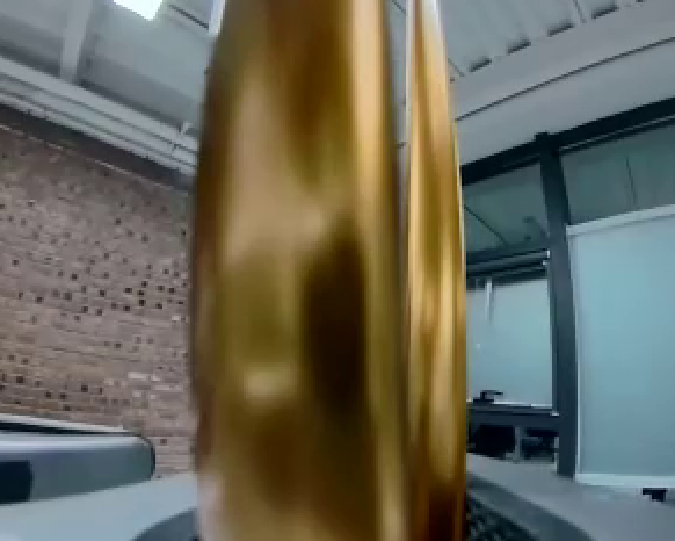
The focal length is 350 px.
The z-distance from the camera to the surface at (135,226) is 2.11m.
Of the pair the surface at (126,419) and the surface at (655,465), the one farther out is the surface at (126,419).
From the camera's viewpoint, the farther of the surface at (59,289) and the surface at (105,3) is the surface at (59,289).
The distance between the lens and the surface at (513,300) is 1.68m.
